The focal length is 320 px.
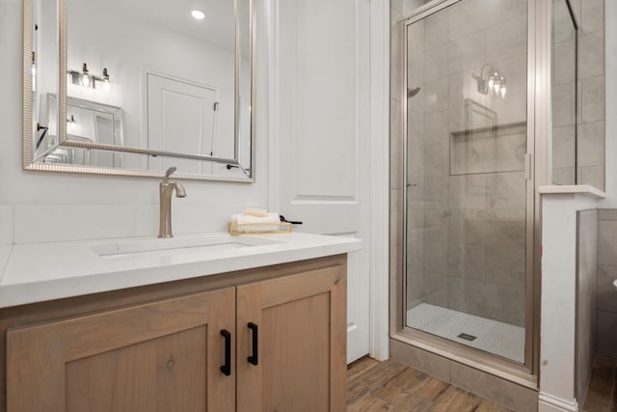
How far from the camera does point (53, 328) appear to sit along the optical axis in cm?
52

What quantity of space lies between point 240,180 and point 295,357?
770 mm

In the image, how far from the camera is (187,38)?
1.25 meters

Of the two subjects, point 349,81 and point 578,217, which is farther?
point 349,81

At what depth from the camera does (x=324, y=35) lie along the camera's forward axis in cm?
171

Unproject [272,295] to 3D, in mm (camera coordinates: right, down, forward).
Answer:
(-91, 225, 800)

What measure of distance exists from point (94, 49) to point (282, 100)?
756 mm

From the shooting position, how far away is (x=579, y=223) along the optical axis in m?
1.32

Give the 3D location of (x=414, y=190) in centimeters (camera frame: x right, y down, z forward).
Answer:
(66, -10, 200)

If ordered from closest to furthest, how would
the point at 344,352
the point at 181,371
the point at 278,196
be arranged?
1. the point at 181,371
2. the point at 344,352
3. the point at 278,196

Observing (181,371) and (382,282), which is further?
(382,282)

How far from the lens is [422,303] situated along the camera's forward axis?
2.01 m

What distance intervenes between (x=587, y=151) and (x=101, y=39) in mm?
2573

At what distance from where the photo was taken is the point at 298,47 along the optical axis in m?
1.59

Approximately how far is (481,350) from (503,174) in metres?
0.93

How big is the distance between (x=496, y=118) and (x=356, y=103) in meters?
0.75

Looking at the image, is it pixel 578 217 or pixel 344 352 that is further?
pixel 578 217

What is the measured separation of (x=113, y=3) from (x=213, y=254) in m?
0.96

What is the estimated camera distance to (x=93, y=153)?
1.04 m

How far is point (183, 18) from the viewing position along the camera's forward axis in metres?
1.24

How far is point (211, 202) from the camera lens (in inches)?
51.2

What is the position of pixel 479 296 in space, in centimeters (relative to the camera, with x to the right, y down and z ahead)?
(100, 53, 187)

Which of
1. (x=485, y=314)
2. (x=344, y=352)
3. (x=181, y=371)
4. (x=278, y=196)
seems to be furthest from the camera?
(x=485, y=314)
